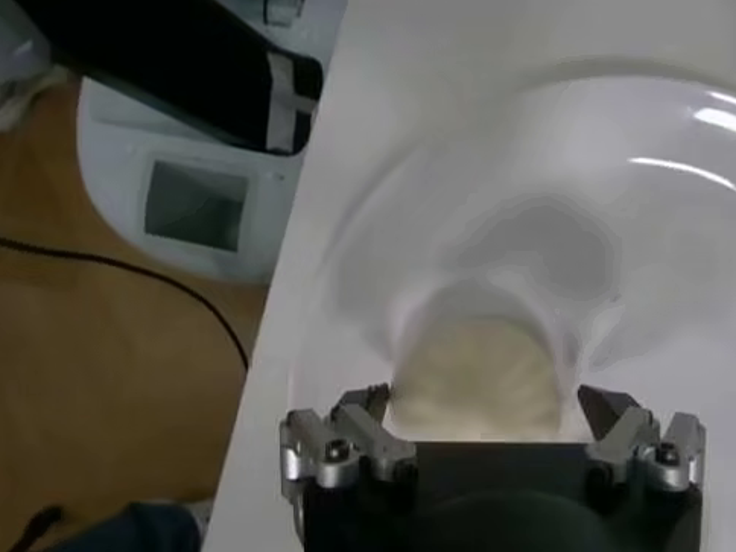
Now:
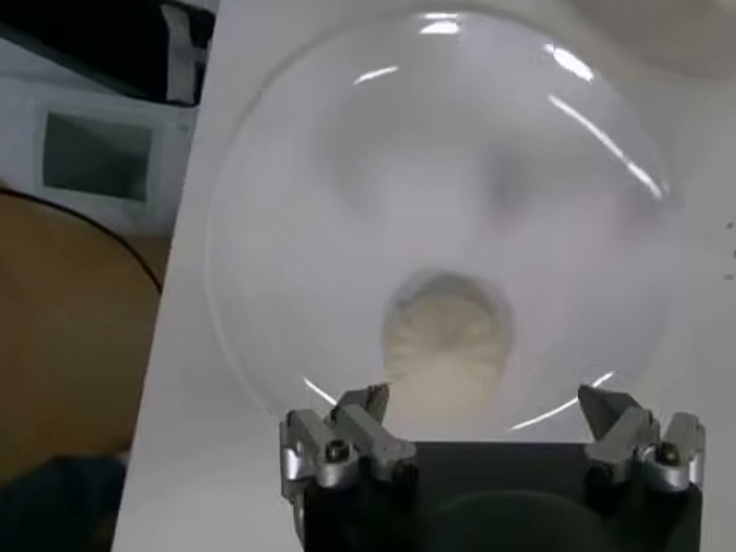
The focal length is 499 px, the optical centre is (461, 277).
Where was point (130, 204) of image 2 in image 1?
[221, 253]
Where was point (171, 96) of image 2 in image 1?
[270, 144]
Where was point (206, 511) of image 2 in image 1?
out of view
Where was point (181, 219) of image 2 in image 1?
[264, 338]
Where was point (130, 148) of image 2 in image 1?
[226, 193]
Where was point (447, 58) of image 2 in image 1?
[627, 139]
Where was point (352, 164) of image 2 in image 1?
[486, 279]
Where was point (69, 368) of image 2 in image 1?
[153, 408]
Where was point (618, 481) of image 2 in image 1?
on the gripper
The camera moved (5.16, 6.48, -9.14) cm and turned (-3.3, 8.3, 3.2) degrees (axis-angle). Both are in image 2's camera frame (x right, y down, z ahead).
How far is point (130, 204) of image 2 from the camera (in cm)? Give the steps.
Same point in image 1: (221, 253)
Lens distortion: small
Corrected for the turn = (221, 253) rotated by (3.3, -8.3, -3.2) degrees = (121, 238)
Shift in y = 238 - 204 = 34 px
Pixels from centre = 238 - 277 = -39 px
Depth = (focal length * move down - pixels from centre * move ahead) / shift = (499 * 6.48 - (-39) * (-9.14)) / 34 = (3233.52 - 356.46) / 34 = 2877.06 / 34 = 84.6 cm
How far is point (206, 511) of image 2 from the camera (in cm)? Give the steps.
Same point in image 1: out of view, so can't triangulate
Depth by eye ≈ 33.3 cm
